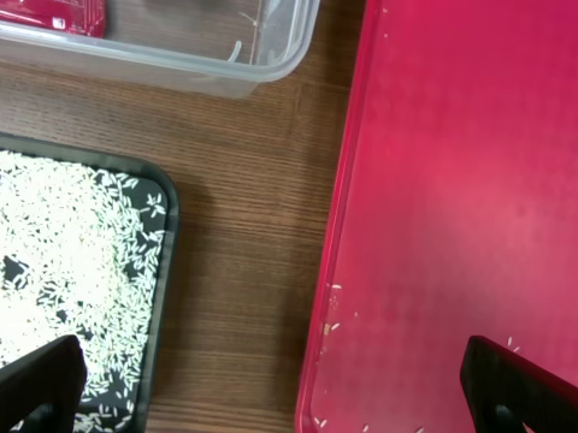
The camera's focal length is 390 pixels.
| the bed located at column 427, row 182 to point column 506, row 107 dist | Bed not visible. |
